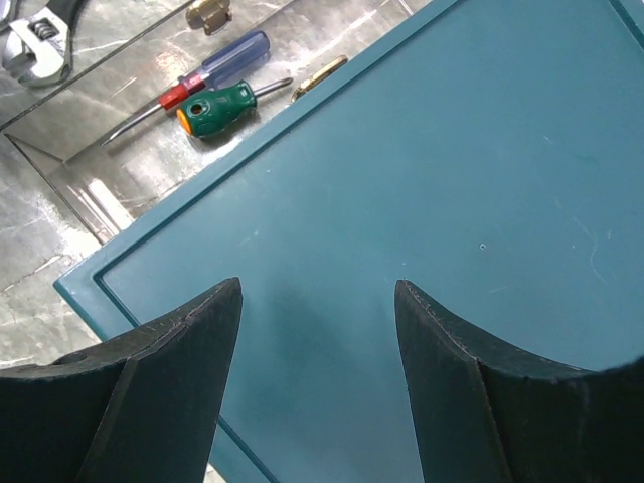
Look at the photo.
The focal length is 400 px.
Prompt: Which side of the stubby green screwdriver near x=204, y=115, left or right in the camera view, faces away from the wrench near x=36, y=55?
Response: right

Prompt: To centre the stubby green screwdriver near x=204, y=115 in view, should the wrist camera pan left or right?
Response: left

